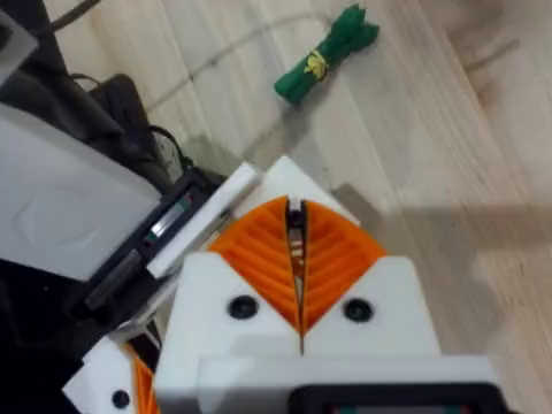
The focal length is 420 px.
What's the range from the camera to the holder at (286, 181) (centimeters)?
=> 20.5 centimeters
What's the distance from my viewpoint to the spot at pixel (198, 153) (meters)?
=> 0.415 meters
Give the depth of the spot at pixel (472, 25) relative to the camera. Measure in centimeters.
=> 34.0 centimeters
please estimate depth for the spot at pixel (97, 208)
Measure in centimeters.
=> 18.8 centimeters
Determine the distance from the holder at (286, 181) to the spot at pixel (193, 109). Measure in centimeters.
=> 24.4 centimeters
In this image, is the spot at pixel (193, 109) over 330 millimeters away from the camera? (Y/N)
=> Y
